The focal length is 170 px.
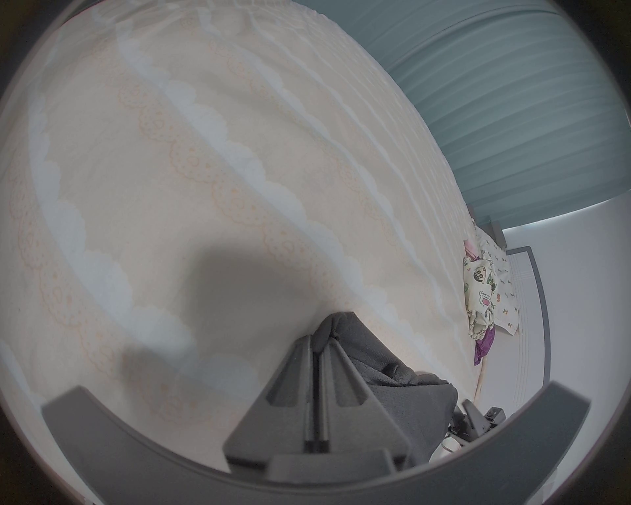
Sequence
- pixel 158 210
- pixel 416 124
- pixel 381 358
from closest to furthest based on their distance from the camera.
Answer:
pixel 158 210 → pixel 381 358 → pixel 416 124

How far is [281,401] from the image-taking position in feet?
0.146

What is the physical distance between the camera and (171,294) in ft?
0.155

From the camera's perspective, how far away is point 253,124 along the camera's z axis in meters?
0.077

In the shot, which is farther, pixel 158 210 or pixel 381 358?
pixel 381 358

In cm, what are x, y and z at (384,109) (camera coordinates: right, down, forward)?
(12.5, -25.2, 23.4)

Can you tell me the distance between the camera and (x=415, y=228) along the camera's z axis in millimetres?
176

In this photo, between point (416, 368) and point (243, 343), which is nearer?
point (243, 343)

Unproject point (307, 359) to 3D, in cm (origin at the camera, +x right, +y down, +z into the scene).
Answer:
(-0.3, 4.6, 6.6)

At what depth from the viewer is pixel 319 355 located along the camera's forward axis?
7.4 cm

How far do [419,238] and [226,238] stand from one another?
0.193m

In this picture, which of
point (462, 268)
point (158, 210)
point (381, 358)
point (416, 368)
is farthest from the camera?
point (462, 268)

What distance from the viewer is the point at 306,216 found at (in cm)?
8.7

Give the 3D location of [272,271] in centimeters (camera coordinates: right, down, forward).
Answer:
(-1.8, 0.8, 7.2)

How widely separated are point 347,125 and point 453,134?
1.453 meters

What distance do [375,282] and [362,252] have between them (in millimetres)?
23

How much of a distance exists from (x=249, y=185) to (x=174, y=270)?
0.154 ft

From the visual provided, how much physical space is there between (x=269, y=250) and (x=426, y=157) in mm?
466

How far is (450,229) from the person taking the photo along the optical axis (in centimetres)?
32.2

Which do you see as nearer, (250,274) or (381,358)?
(250,274)

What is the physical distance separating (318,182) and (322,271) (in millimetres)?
52

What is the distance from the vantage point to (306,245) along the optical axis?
3.32 inches

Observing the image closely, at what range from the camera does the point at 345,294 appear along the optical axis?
0.094 metres
